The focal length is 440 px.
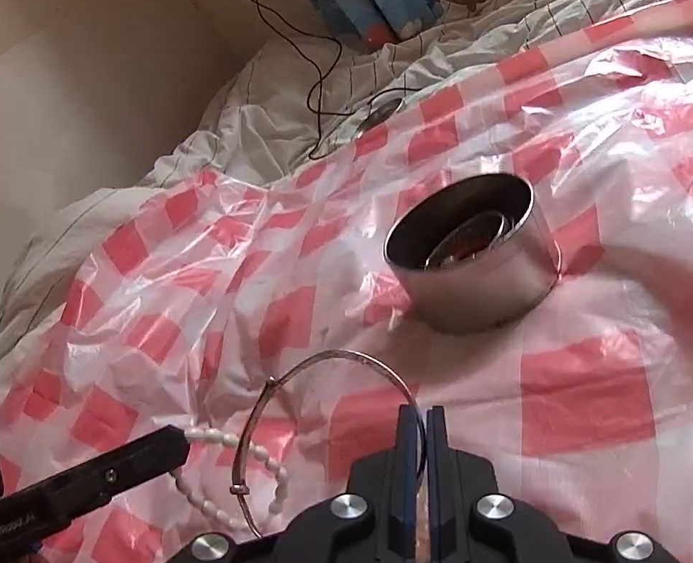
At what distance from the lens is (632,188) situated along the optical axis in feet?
0.71

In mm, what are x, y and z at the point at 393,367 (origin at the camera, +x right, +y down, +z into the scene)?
(27, 50, 255)

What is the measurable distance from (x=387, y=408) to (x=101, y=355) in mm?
323

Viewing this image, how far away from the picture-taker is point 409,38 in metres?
0.80

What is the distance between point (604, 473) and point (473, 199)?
19.9 cm

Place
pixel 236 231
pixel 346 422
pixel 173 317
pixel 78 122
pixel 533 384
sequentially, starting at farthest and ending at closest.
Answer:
pixel 78 122, pixel 236 231, pixel 173 317, pixel 346 422, pixel 533 384

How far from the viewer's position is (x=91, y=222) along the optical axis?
0.52 metres

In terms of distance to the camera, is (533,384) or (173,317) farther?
(173,317)

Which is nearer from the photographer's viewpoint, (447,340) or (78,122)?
(447,340)

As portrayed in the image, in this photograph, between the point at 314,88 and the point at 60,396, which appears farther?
the point at 314,88

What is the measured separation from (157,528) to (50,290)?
34.8 cm

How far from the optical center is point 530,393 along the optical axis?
7.06 inches

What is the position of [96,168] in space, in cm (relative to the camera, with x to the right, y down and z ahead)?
(-54.5, -24.6, 82.3)

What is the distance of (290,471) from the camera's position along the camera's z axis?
0.856 feet

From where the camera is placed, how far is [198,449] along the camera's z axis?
1.119 feet

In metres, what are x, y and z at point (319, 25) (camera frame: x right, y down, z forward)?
(-0.089, -0.630, 0.964)

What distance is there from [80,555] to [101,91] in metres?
0.95

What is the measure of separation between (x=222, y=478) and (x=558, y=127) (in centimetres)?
38.1

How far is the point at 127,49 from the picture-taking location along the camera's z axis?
3.011 ft

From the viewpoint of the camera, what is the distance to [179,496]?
300mm

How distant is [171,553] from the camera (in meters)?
0.27

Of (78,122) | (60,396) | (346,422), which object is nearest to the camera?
(346,422)

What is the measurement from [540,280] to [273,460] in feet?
0.65
